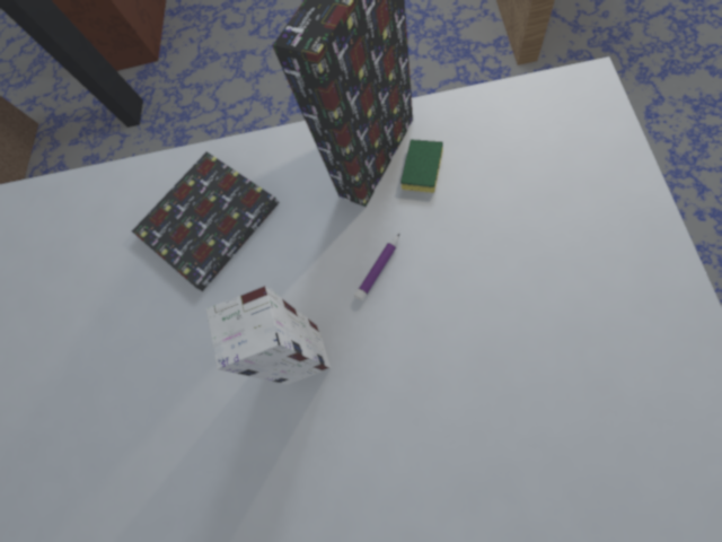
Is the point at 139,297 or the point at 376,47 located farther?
the point at 139,297

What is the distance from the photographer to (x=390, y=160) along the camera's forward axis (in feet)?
2.28

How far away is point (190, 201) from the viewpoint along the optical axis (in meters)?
0.72

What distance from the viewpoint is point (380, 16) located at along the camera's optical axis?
18.67 inches

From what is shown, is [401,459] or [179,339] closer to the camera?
[401,459]

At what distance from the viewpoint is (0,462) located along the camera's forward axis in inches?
24.87

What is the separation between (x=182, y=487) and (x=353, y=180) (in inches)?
20.48

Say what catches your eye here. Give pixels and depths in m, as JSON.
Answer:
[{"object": "marker", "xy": [377, 269], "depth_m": 0.614}, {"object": "sponge", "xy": [422, 165], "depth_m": 0.656}, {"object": "box", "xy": [205, 219], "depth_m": 0.700}]

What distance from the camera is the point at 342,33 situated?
417 mm

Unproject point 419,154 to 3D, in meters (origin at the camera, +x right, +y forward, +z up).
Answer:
(0.099, 0.665, 0.199)

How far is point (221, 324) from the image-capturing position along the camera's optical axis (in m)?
0.42

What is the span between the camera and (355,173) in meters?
0.58

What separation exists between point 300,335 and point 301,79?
300 mm

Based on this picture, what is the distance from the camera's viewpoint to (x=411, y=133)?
2.336 ft

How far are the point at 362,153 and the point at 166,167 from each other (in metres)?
0.45

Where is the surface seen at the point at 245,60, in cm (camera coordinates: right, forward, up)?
(-53.1, 178.7, 96.5)

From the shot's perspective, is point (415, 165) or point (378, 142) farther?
point (415, 165)

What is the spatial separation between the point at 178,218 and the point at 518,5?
1.41m
